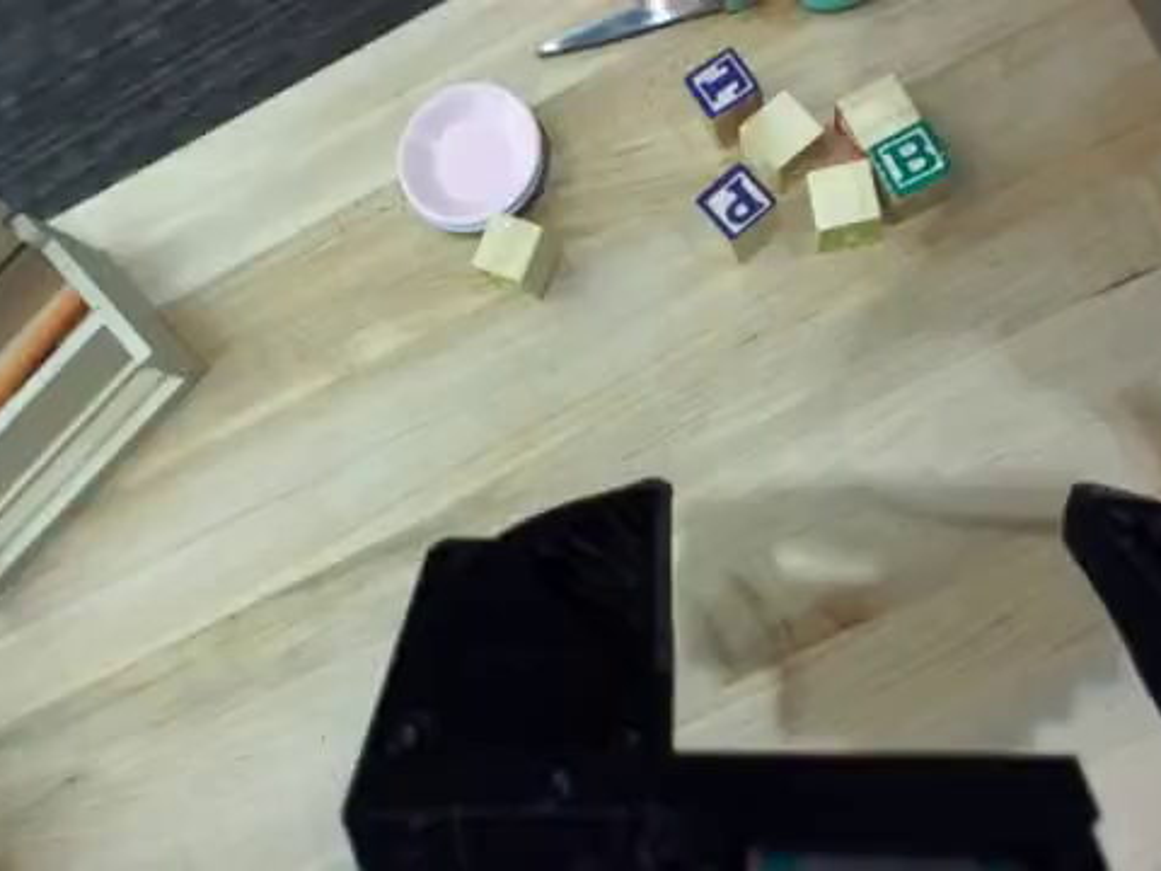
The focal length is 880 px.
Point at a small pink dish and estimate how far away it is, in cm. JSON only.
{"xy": [472, 146], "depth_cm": 47.9}
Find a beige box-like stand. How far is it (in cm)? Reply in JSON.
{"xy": [107, 383], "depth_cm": 48.7}
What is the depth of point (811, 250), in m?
0.44
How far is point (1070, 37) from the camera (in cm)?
43.6
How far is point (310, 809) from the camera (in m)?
0.44
